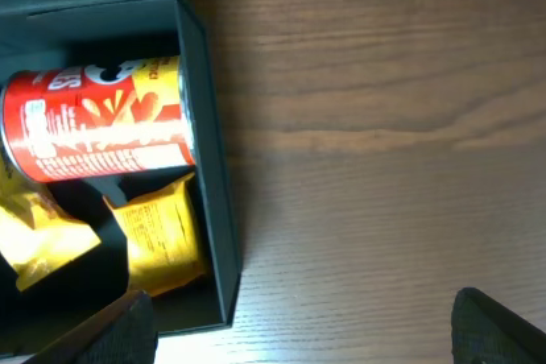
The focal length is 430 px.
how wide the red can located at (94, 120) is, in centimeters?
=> 6.2cm
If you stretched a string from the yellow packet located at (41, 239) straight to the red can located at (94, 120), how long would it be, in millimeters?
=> 94mm
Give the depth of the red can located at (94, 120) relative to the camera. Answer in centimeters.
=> 22.9cm
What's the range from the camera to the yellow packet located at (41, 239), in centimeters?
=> 26.5cm
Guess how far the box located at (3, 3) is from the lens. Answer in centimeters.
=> 21.3cm
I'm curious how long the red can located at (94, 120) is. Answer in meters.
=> 0.099m
